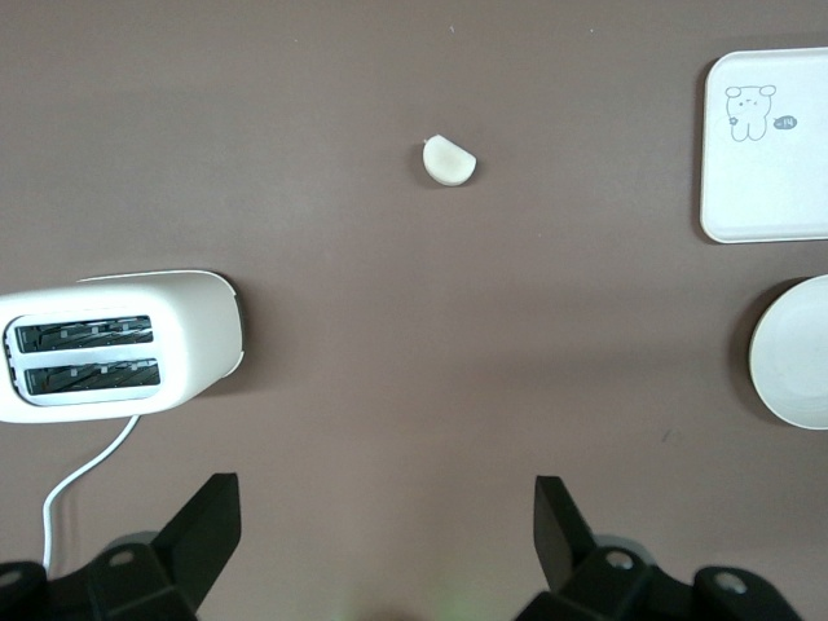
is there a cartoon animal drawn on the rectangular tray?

yes, there's a little cartoon animal drawn near its top left corner.

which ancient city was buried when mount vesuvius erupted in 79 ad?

pompeii

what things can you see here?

there's a toaster with a cord, a small white piece of something, a rectangular tray, a round dish and two black gripper parts on a brownish-grey surface.

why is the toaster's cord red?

it's not red, it's white

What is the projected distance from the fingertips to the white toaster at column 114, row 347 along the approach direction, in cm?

around 32.2 centimetres

